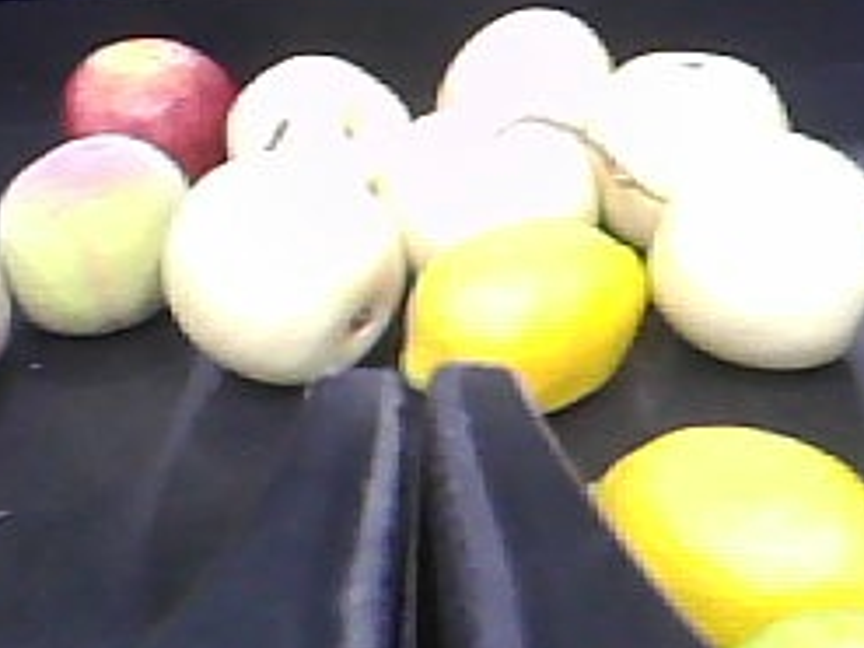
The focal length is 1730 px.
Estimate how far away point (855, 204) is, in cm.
58.4
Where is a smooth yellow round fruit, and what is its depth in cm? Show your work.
Pixel: (543, 295)
Edge pixels: (414, 287), (634, 329)
Apparent size = √((634 − 414)² + (329 − 287)²) = 224 px
Physical size ≈ 7.7 cm
Depth = focal length × physical size ÷ apparent size = 1730 × 7.7 ÷ 224 = 59.5 cm
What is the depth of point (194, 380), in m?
0.646
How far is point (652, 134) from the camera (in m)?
0.659
